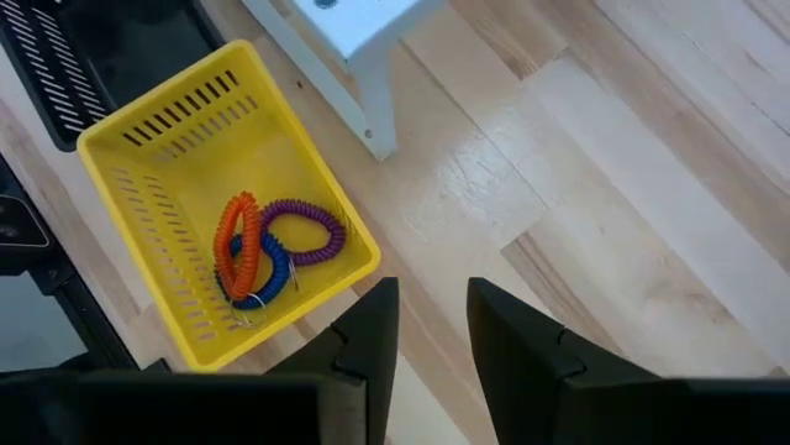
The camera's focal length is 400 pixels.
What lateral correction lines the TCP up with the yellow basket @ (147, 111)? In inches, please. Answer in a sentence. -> Seen from the wrist camera, the yellow basket @ (147, 111) is offset from the fingertips by 6.1 inches left.
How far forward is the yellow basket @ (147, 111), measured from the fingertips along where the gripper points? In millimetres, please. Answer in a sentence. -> To be level with the yellow basket @ (147, 111), the gripper must still advance 145 millimetres.
